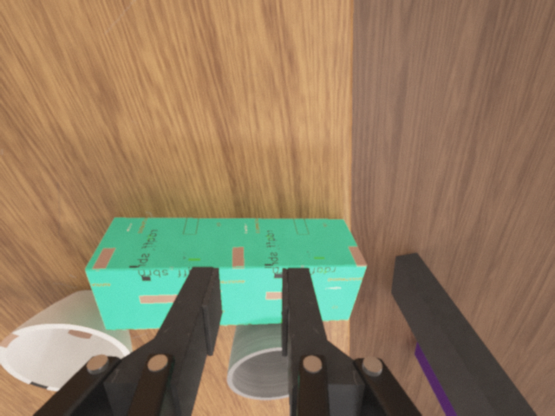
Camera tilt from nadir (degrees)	34
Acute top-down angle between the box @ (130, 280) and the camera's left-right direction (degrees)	5
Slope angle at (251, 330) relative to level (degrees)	81
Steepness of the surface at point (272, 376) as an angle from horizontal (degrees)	82
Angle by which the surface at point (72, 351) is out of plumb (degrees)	25
